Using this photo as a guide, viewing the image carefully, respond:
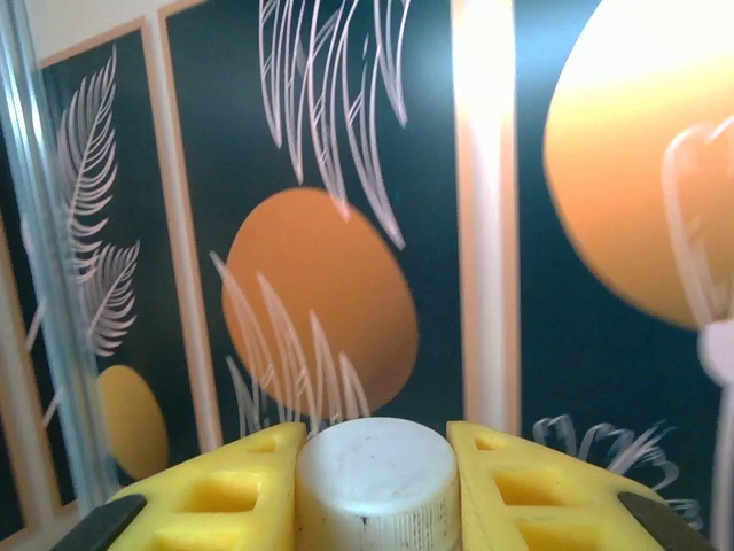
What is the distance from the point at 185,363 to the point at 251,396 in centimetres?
11.1

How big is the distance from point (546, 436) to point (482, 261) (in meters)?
0.143

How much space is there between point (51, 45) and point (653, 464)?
783 mm

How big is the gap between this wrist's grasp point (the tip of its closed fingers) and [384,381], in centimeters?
32.3

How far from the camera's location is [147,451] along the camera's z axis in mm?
637

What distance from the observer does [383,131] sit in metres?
0.366

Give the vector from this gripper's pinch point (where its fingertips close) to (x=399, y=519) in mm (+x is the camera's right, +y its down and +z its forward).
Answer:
(3, 3, -22)

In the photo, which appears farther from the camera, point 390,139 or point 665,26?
point 390,139

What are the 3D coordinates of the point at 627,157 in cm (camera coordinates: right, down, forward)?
(16.5, -7.7, 28.4)

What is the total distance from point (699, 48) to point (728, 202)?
0.295 feet

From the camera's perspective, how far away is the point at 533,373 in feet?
1.117

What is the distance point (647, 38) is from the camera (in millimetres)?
268

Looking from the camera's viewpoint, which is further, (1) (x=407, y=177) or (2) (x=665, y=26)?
(1) (x=407, y=177)

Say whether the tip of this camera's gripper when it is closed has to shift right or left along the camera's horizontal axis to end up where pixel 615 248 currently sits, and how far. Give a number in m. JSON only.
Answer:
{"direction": "right", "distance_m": 0.162}

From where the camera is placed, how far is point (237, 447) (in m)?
0.081

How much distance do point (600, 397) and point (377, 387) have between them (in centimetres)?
18.3

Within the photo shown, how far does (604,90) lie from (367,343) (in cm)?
26.6

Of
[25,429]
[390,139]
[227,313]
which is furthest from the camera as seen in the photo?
[25,429]

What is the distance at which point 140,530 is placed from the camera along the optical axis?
0.188 feet

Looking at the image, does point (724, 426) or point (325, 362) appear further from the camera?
point (325, 362)

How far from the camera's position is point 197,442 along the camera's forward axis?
0.574m

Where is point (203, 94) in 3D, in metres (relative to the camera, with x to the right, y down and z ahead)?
(-0.166, -0.188, 0.457)

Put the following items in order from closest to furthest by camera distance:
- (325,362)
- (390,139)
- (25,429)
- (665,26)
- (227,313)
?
(665,26)
(390,139)
(325,362)
(227,313)
(25,429)

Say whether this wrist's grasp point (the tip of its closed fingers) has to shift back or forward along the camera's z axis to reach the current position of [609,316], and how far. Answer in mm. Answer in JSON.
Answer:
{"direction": "forward", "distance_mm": 214}

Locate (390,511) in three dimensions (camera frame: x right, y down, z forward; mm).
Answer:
(4, 37, 71)

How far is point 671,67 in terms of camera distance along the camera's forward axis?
0.265 metres

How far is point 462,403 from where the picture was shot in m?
0.375
